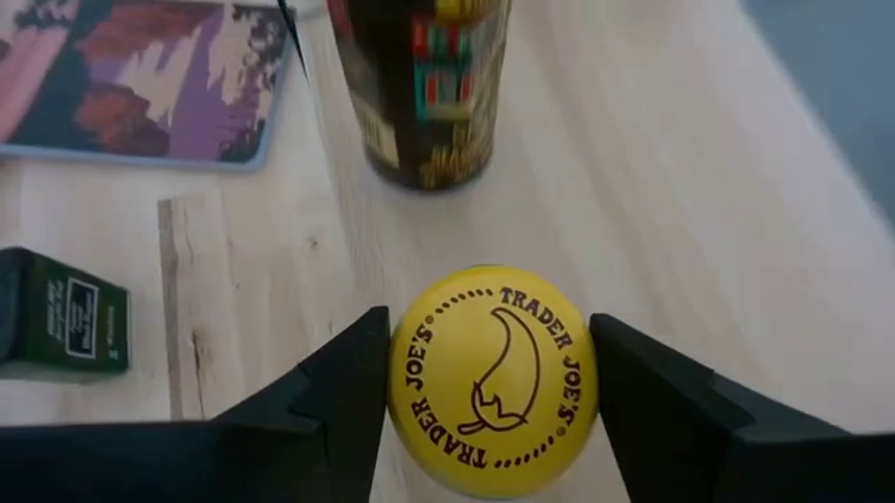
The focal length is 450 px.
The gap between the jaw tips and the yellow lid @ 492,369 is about 1.5 centimeters.
